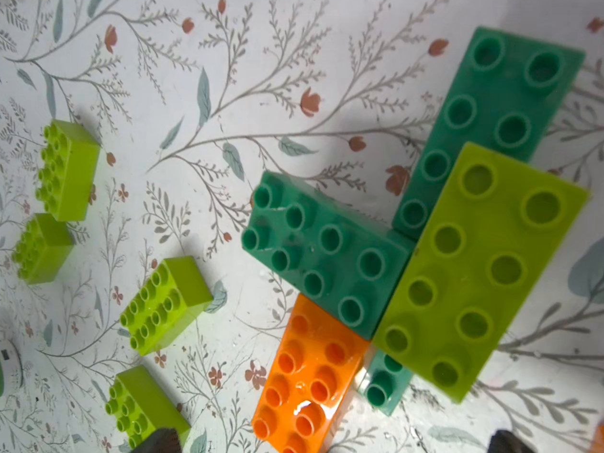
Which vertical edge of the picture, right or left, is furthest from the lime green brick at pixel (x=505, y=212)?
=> Left
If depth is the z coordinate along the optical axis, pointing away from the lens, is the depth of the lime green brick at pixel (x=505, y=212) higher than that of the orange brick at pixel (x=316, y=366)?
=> No
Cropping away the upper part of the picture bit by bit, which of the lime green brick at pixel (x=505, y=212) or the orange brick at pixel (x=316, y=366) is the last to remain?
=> The orange brick
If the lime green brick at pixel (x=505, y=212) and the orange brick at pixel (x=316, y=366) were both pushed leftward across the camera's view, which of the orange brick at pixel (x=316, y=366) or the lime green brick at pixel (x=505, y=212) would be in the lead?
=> The orange brick
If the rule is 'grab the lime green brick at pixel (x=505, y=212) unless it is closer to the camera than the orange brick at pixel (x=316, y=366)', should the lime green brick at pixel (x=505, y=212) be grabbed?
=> No
